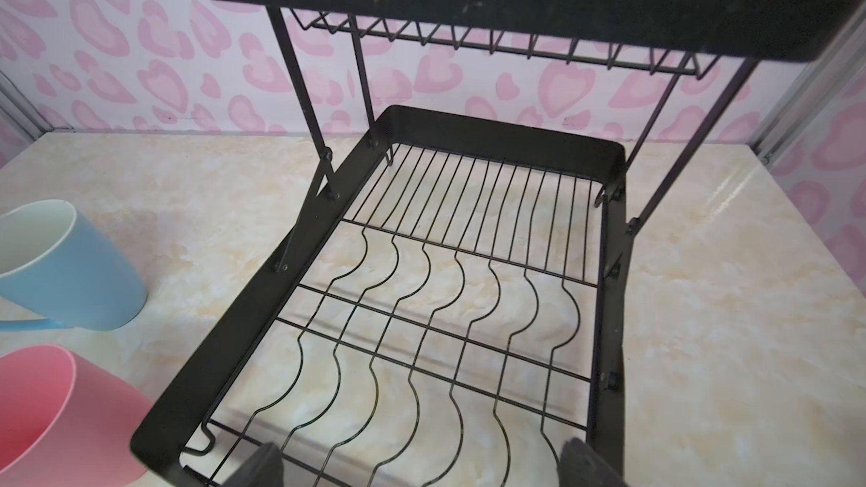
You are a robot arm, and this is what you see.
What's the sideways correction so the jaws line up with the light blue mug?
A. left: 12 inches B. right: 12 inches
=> A
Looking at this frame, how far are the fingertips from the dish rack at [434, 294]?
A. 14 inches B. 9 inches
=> B
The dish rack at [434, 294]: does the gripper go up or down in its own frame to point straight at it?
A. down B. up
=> A
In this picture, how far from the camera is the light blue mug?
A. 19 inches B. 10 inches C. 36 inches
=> B
